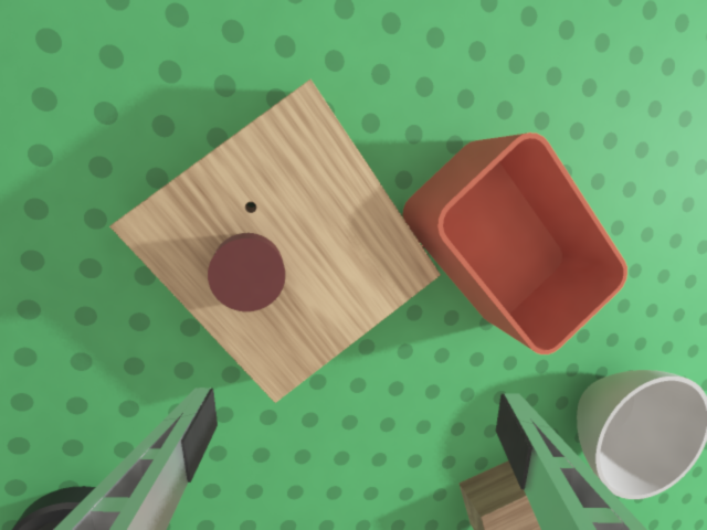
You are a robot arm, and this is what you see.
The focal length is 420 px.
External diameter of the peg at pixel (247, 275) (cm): 4.6 centimetres
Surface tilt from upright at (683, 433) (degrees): 17°
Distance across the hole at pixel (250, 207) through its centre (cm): 0.8 centimetres
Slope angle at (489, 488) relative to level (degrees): 90°
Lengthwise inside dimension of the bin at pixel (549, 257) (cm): 14.1 centimetres
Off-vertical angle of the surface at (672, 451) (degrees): 18°
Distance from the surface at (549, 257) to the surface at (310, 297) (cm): 22.5 centimetres
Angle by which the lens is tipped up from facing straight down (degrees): 18°
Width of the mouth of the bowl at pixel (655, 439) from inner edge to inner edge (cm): 11.5 centimetres
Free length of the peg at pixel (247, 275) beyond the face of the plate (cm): 2.5 centimetres
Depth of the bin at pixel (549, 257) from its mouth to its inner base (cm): 6.7 centimetres
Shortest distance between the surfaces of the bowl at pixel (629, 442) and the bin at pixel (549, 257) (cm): 9.5 centimetres
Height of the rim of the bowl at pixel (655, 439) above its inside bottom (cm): 5.3 centimetres
